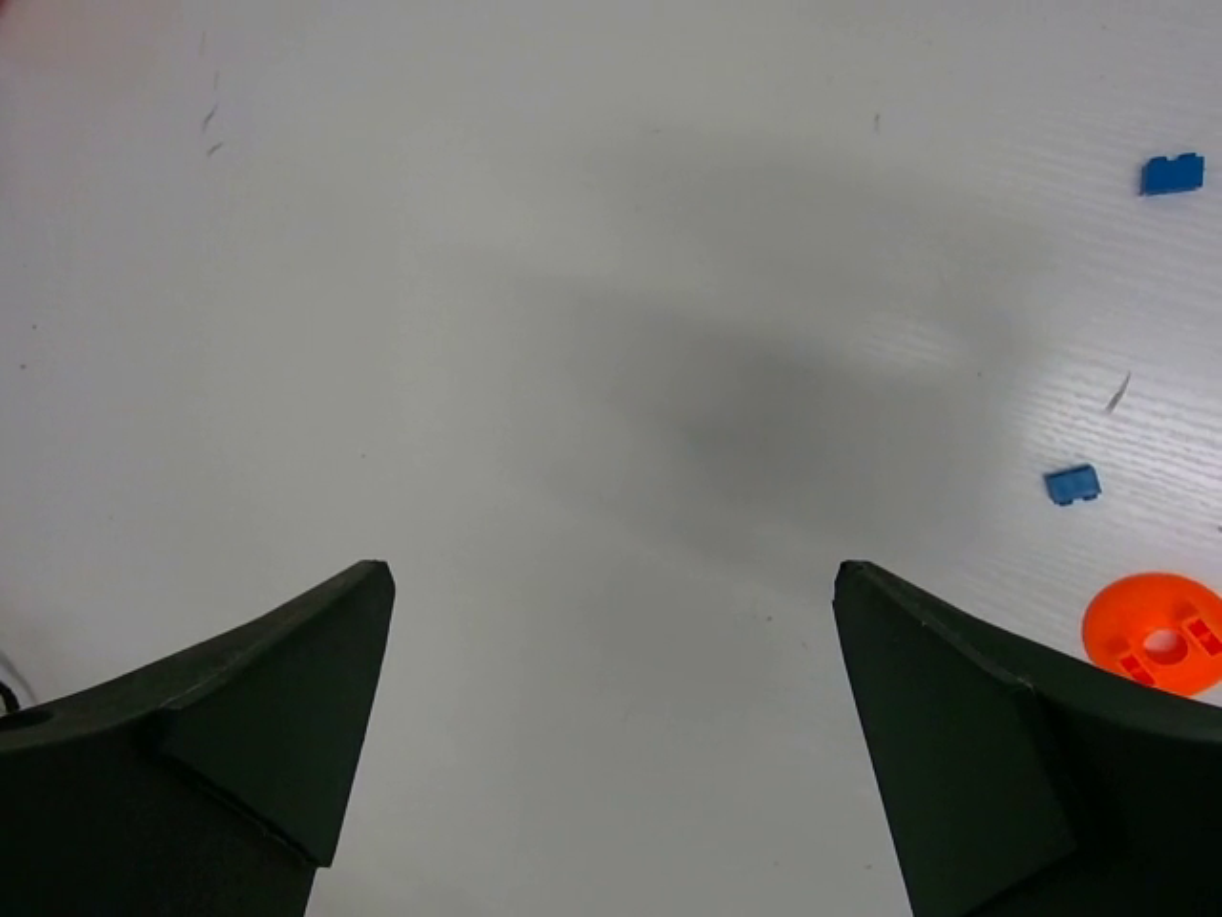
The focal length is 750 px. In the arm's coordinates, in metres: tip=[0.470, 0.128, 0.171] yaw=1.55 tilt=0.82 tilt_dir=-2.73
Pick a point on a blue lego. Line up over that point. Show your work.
Blue lego: at (1072, 486)
Spot straight below the gripper: (796, 468)
Offset right in the image ≈ 0.101 m
Offset up in the image ≈ -0.002 m
Image right, in the arm's axes = (cos(yaw), sin(yaw)) = (cos(1.55), sin(1.55)) = (0.021, 1.000)
Image up, in the arm's axes = (-sin(yaw), cos(yaw)) = (-1.000, 0.021)
Move = offset right * image right + offset up * image up = 0.101 * (0.021, 1.000) + (-0.002) * (-1.000, 0.021) = (0.004, 0.101) m
New position = tip + move = (0.470, 0.128) + (0.004, 0.101) = (0.474, 0.229) m
Distance to move = sqrt(0.004^2 + 0.101^2) = 0.101 m
Already lined up (within 0.02 m)? 0.101 >= 0.02, so no
